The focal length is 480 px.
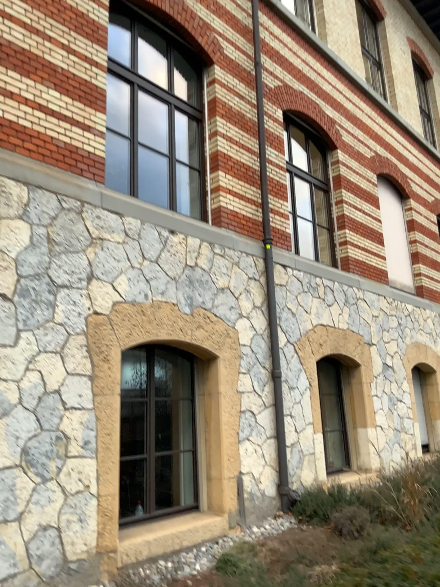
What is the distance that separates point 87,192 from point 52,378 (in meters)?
1.75

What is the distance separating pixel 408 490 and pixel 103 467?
8.98ft

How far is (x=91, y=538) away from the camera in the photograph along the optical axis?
391 cm

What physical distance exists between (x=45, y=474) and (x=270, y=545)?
6.81 feet

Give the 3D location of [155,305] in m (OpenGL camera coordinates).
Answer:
(-0.64, -0.18, -4.93)

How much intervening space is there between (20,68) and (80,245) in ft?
5.49

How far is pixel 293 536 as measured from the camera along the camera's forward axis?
4.59m

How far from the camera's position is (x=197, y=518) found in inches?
194

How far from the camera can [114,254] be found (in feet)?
15.4

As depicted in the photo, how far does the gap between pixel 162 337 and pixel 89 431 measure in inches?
45.7

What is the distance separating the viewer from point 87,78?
4977 millimetres

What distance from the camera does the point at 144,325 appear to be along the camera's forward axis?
4.75m

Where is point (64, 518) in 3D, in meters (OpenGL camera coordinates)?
(-1.21, -1.80, -3.78)

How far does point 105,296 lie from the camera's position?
451 centimetres

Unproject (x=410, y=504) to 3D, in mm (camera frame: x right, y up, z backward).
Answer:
(1718, -1951, -4355)

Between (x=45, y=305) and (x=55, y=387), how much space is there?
68 centimetres

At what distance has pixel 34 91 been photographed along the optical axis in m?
4.44

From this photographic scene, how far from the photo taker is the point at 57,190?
434 cm
